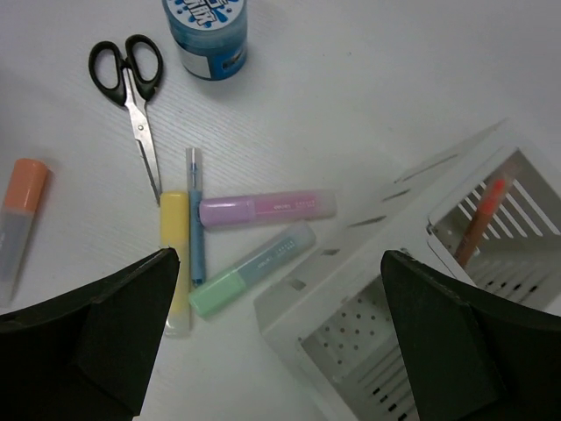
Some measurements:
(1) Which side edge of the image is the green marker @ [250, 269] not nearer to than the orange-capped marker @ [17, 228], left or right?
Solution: left
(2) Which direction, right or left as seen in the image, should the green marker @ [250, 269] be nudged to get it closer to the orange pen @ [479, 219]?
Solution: right
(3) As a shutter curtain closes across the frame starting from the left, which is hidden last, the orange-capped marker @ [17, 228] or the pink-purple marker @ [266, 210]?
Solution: the pink-purple marker
